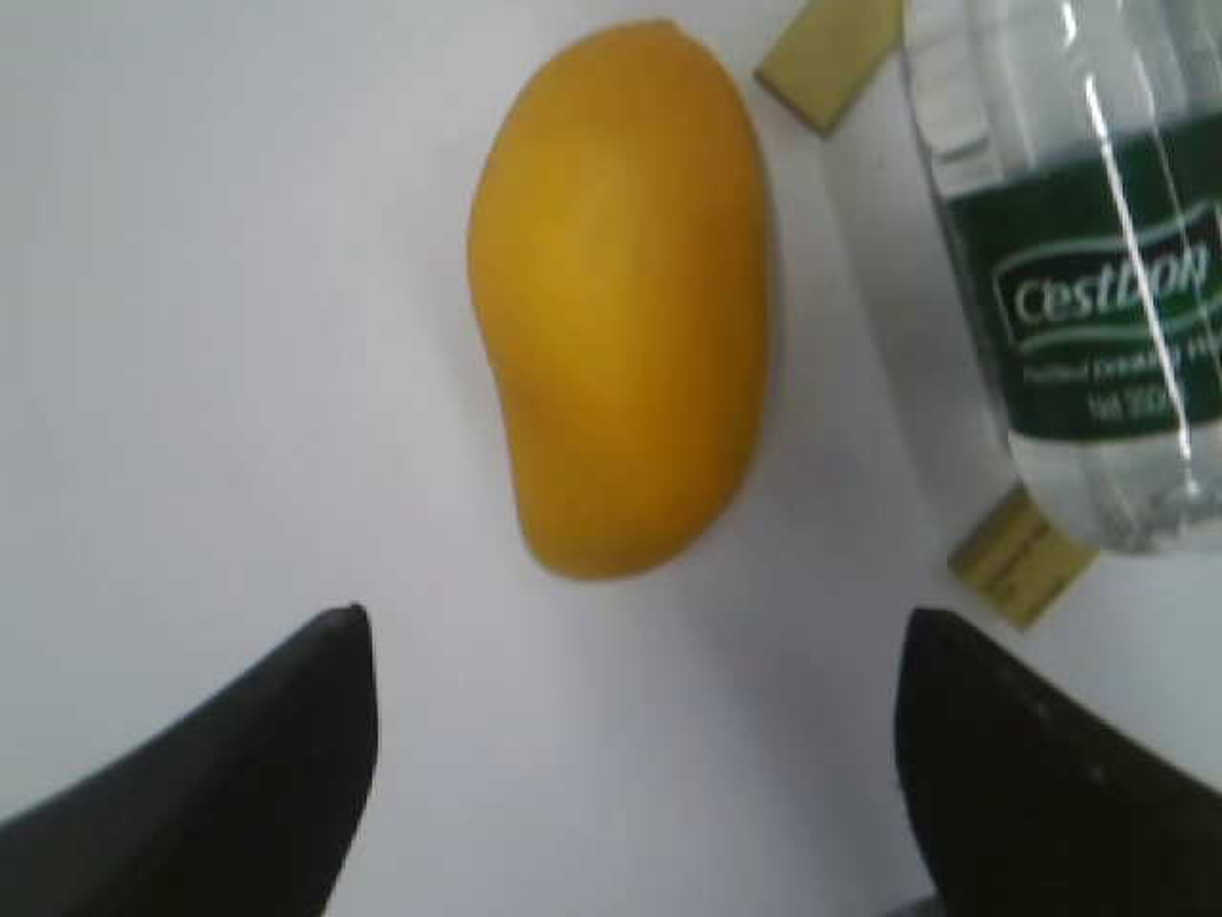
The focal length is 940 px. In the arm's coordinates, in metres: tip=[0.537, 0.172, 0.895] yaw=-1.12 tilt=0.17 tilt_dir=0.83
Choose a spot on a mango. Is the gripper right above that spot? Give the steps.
Mango: pixel (621, 295)
Spot straight below the gripper: (646, 507)
Error right in the image ≈ -0.005 m
Error up in the image ≈ 0.043 m
Image right, in the arm's axes = (cos(yaw), sin(yaw)) = (cos(-1.12), sin(-1.12)) = (0.436, -0.900)
Image up, in the arm's axes = (-sin(yaw), cos(yaw)) = (0.900, 0.436)
Move = error right × image right + error up × image up = -0.005 × (0.436, -0.900) + 0.043 × (0.900, 0.436) = (0.037, 0.023) m
Target = tip + move = (0.537, 0.172) + (0.037, 0.023) = (0.574, 0.195) m
Length of the move = √(0.037² + 0.023²) = 0.044 m
Lined up (within 0.02 m)? 0.044 ≥ 0.02, so no
